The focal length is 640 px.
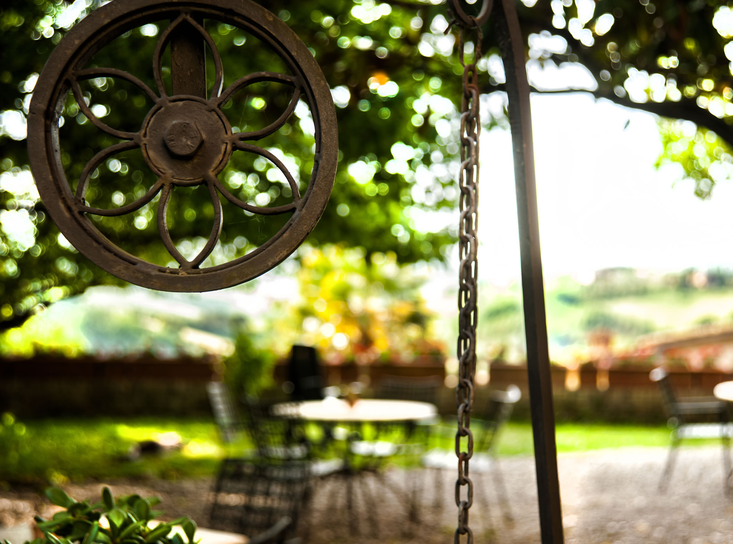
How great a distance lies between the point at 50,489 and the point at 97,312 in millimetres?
19251

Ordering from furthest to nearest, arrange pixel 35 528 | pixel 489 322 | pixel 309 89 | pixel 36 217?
1. pixel 489 322
2. pixel 36 217
3. pixel 35 528
4. pixel 309 89

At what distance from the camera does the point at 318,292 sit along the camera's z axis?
46.7 feet

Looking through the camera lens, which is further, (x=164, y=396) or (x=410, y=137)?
(x=164, y=396)

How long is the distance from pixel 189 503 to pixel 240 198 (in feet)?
8.47

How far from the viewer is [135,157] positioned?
457 centimetres

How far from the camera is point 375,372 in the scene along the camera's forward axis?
10320 mm

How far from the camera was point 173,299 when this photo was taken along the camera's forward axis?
19375mm

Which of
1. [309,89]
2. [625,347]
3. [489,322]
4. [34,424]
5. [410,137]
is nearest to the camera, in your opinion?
[309,89]

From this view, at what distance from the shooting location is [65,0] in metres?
3.81

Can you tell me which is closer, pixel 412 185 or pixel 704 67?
pixel 704 67

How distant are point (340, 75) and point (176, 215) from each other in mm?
2855

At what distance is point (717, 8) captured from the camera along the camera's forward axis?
3.39 m

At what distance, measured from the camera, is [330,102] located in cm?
132

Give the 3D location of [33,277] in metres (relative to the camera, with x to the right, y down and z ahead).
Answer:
(-3.51, 0.06, 6.77)

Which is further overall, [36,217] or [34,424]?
[34,424]

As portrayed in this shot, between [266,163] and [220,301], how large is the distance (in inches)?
597

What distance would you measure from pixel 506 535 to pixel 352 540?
109 cm

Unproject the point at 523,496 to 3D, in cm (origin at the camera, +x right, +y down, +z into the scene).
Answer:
(137, 195, 559)

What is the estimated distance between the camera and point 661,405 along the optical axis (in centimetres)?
945

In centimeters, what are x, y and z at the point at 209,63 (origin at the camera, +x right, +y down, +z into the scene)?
(-88, -116, 359)

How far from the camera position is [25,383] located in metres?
9.94

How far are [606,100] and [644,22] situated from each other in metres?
0.41
